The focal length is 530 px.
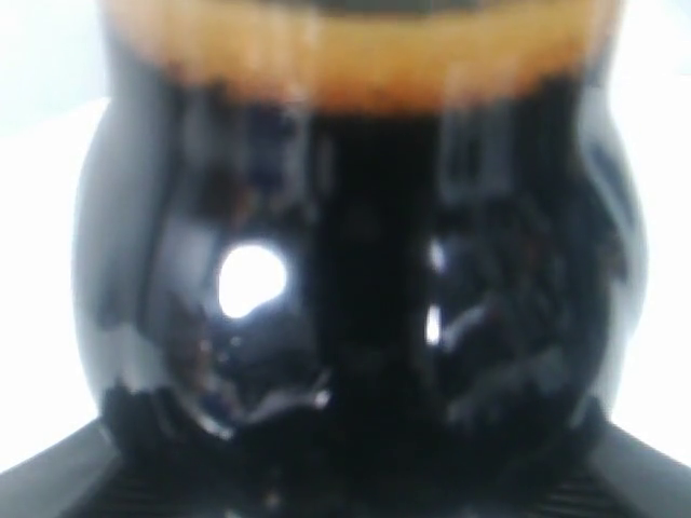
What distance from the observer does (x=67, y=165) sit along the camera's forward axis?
1.357 ft

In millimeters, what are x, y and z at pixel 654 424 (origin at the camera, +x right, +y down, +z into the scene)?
(151, 92, 260)

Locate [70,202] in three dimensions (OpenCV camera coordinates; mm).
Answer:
(-194, -23, 381)

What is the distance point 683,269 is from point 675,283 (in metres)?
0.015

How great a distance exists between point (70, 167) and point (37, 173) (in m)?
0.024

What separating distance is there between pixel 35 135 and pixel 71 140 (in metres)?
0.036

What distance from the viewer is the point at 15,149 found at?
0.433m

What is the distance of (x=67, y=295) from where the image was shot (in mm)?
317

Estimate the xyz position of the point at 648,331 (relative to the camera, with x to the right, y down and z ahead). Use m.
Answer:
(0.172, 0.055, 0.304)

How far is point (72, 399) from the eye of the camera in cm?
26.8

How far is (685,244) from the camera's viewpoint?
1.153ft

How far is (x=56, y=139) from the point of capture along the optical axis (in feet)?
1.449

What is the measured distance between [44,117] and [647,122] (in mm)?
496

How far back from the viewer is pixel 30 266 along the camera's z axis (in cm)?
33.6

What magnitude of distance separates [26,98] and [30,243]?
15.8cm

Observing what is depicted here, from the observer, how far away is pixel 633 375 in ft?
0.929

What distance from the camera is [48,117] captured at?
1.483 feet
